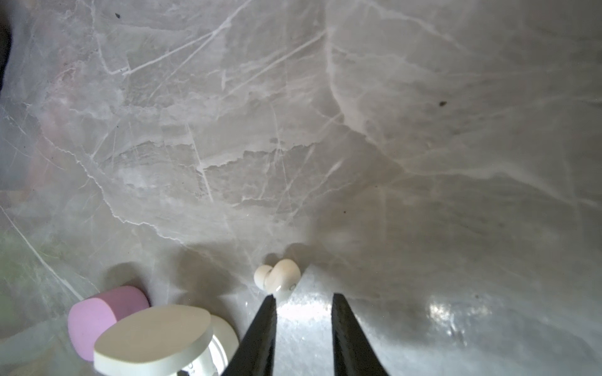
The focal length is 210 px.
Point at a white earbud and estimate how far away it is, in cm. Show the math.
Pixel: (277, 279)
Endpoints: (266, 292), (290, 259)
Size in pixels = sqrt((290 - 266)^2 + (292 - 259)^2) = 41 px
True size ≈ 2.0 cm
Depth = focal length * true size / size in pixels = 210 * 2.0 / 41 = 10.2 cm
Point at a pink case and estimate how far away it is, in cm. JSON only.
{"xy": [97, 312], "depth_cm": 14.1}
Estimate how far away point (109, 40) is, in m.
0.162
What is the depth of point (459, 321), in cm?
9.5
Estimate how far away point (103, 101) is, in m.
0.168
